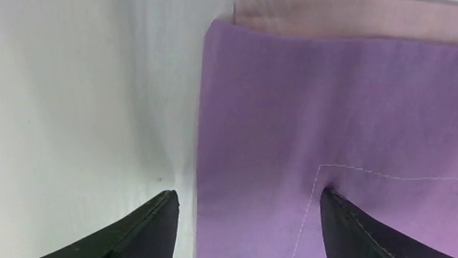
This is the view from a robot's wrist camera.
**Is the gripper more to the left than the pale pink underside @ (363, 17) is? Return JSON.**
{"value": true}

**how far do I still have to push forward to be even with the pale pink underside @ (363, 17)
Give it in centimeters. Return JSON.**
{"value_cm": 1.4}

